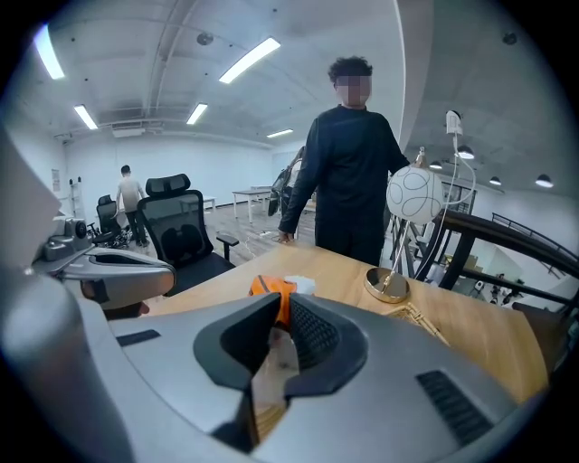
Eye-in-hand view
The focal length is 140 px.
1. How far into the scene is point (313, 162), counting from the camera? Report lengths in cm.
I'd say 64.9 centimeters.
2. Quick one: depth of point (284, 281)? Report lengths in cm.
I'd say 12.9 centimeters.
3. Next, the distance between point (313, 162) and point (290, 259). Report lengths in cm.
Close to 48.6 centimeters.
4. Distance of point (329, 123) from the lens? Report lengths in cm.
Somewhere near 58.6 centimeters.
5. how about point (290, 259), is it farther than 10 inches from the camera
Yes.
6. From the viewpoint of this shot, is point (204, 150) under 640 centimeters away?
Yes.
